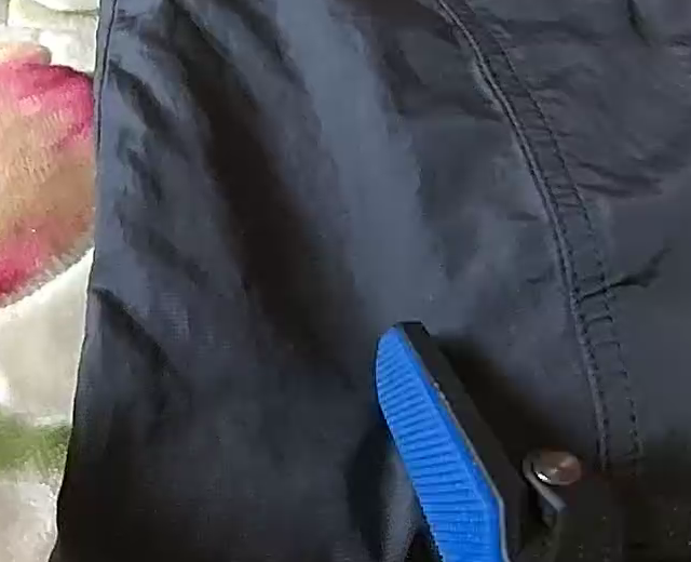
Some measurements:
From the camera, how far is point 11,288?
0.162m
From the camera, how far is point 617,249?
0.133m
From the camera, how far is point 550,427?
0.117m
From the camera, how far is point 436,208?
0.139m
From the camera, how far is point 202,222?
0.133m
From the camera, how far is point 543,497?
0.078m
